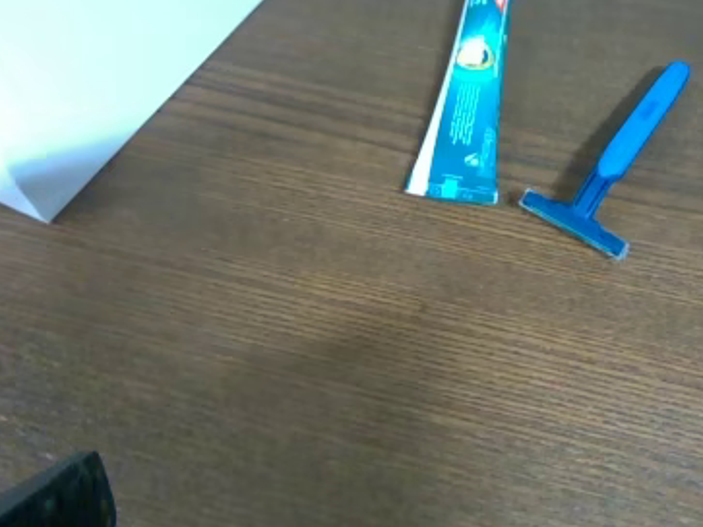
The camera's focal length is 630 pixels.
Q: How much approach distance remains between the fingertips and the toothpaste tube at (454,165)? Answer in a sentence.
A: For the fingertips to be even with the toothpaste tube at (454,165), the arm must advance 16.3 cm.
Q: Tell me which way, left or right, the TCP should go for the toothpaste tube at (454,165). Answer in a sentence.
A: To bring the tool in line with the toothpaste tube at (454,165), nudge it right.
